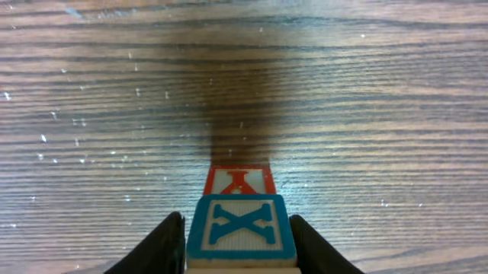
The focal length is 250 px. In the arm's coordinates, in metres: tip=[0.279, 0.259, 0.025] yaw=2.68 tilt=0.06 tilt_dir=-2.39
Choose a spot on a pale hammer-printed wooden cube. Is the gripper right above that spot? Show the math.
Pale hammer-printed wooden cube: pixel (241, 237)
Where the gripper would land: (240, 181)
Error right in the image ~ 0.000 m
Error up in the image ~ 0.015 m (measured parallel to the ground, though from here the point appears below the landing spot)
Image right, in the arm's axes = (cos(yaw), sin(yaw)) = (cos(2.68), sin(2.68)) = (-0.895, 0.445)
Image up, in the arm's axes = (-sin(yaw), cos(yaw)) = (-0.445, -0.895)
Move = error right * image right + error up * image up = 0.000 * (-0.895, 0.445) + 0.015 * (-0.445, -0.895) = (-0.007, -0.013) m
Target = tip + move = (0.279, 0.259) + (-0.007, -0.013) = (0.272, 0.246) m
Length of the move = sqrt((-0.007)**2 + (-0.013)**2) = 0.015 m
Lined up (within 0.02 m)? 0.015 < 0.02, so yes
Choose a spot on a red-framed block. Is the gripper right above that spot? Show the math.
Red-framed block: pixel (231, 179)
Where the gripper would land: (240, 181)
Error right in the image ~ -0.004 m
Error up in the image ~ 0.009 m
Image right, in the arm's axes = (cos(yaw), sin(yaw)) = (cos(2.68), sin(2.68)) = (-0.895, 0.445)
Image up, in the arm's axes = (-sin(yaw), cos(yaw)) = (-0.445, -0.895)
Move = error right * image right + error up * image up = -0.004 * (-0.895, 0.445) + 0.009 * (-0.445, -0.895) = (0.000, -0.010) m
Target = tip + move = (0.279, 0.259) + (0.000, -0.010) = (0.279, 0.249) m
Length of the move = sqrt(0.000**2 + (-0.010)**2) = 0.010 m
Lined up (within 0.02 m)? 0.010 < 0.02, so yes
